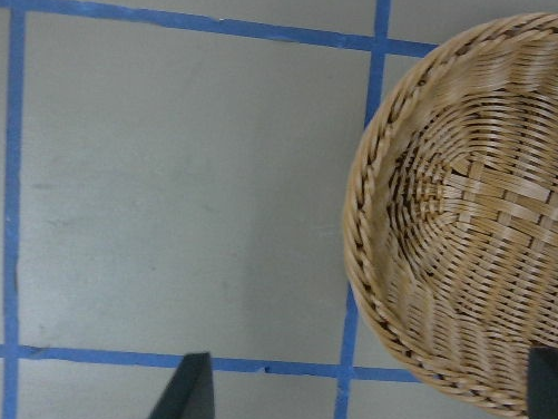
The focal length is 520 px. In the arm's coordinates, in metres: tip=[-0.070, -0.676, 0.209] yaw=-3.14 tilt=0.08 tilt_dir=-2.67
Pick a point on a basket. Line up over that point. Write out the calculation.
Basket: at (516, 183)
Spot straight below the gripper: (326, 239)
Offset right in the image ≈ 0.131 m
Offset up in the image ≈ 0.038 m
Image right, in the arm's axes = (cos(yaw), sin(yaw)) = (cos(-3.14), sin(-3.14)) = (-1.000, -0.002)
Image up, in the arm's axes = (-sin(yaw), cos(yaw)) = (0.002, -1.000)
Move = offset right × image right + offset up × image up = 0.131 × (-1.000, -0.002) + 0.038 × (0.002, -1.000) = (-0.131, -0.038) m
Target = tip + move = (-0.070, -0.676) + (-0.131, -0.038) = (-0.201, -0.714) m
Length of the move = √((-0.131)² + (-0.038)²) = 0.136 m
Already lined up (within 0.02 m)? 0.136 ≥ 0.02, so no
